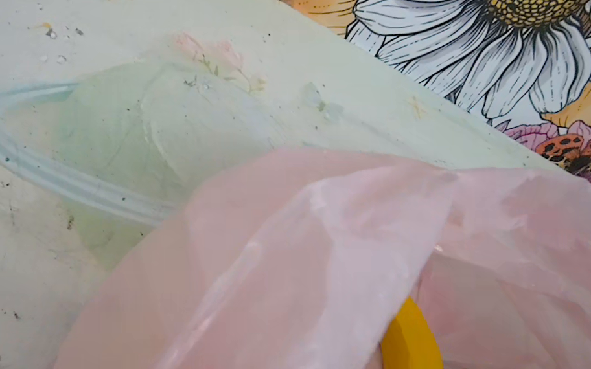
- Camera distance of pixel (509, 54)? No need to be exact.
- 564 millimeters
- pixel (405, 365) further than 200 millimeters from cam
Reply YES or NO.
- YES
- pixel (148, 144) vs pixel (74, 196), which is further away
- pixel (148, 144)
- What is the depth value of pixel (181, 155)? No need to be exact.
- 282 millimeters
- What is the direct line distance between pixel (509, 54) and pixel (74, 196)? No need to be exact.
- 516 millimeters
- Distance from camera to pixel (523, 120): does it exceed 1000 millimeters? Reply YES or NO.
- NO
